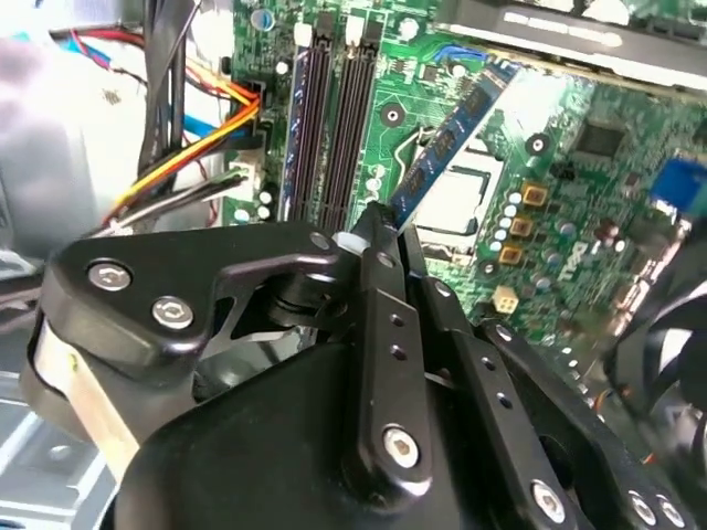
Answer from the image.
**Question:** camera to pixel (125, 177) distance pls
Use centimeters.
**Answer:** 25.8 cm.

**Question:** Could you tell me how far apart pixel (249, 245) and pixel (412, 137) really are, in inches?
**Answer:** 5.6 in.

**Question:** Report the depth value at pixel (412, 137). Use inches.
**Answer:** 8.6 in.

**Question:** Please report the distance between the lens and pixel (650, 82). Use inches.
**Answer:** 5.5 in.

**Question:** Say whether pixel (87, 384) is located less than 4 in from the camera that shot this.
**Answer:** Yes.

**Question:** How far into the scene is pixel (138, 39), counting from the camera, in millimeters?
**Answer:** 154 mm.

